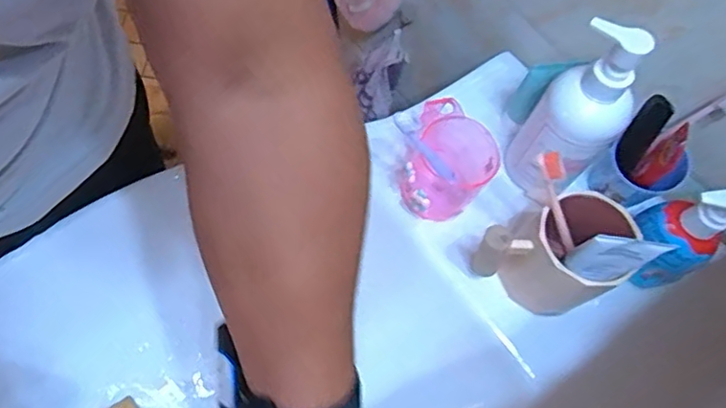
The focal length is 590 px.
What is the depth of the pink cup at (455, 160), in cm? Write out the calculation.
Endpoints: (446, 96), (446, 220)
True size ≈ 11.7 cm
Size in pixels = 220 - 96 = 124 px
Distance from the camera = focal length × true size / size in pixels = 590 × 11.7 / 124 = 55.7 cm
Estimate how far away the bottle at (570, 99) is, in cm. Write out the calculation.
Endpoints: (643, 29), (526, 196)
True size ≈ 17.8 cm
Size in pixels = √((643 - 526)² + (196 - 29)²) = 204 px
Distance from the camera = focal length × true size / size in pixels = 590 × 17.8 / 204 = 51.5 cm
